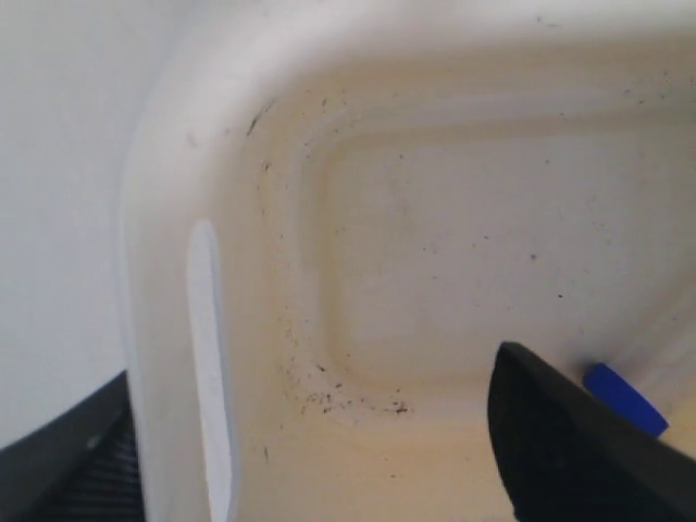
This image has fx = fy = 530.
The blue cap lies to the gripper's right.
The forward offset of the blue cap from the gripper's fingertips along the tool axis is 8.4cm.
